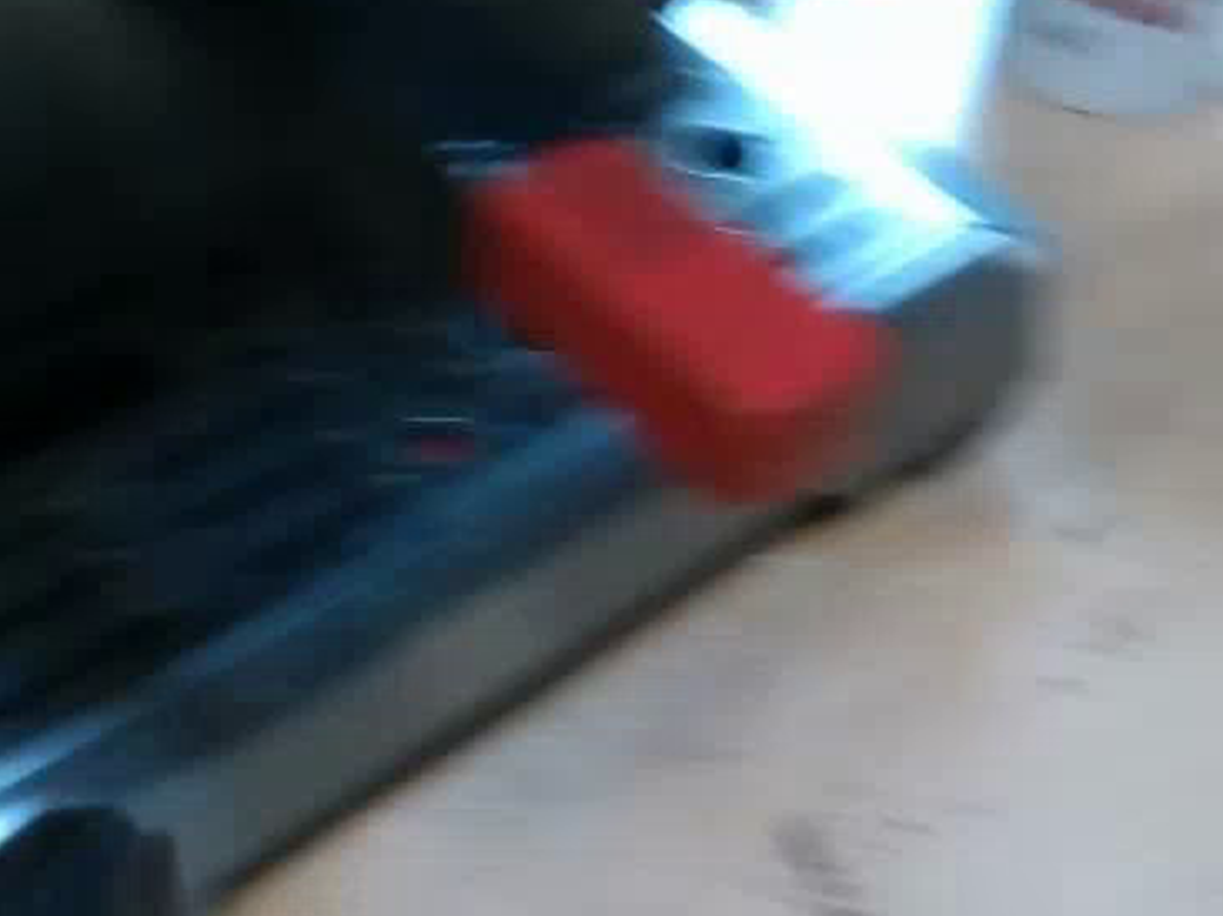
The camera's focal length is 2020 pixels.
The z-distance from the camera to the handle is 22 cm.
The espresso machine sits 37 cm from the camera.
Measured end to end, the handle is approximately 5 cm.
